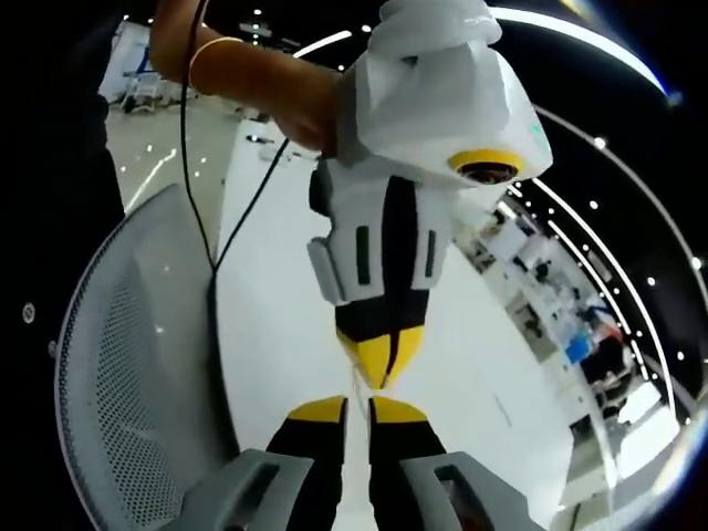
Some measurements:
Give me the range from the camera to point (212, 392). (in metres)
0.216
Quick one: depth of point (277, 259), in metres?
0.467
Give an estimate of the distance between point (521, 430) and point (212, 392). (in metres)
0.791
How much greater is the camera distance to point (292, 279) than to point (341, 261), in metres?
0.338
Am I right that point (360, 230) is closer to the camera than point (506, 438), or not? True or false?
True
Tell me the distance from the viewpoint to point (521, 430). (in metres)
0.469
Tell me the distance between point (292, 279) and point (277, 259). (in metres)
0.060
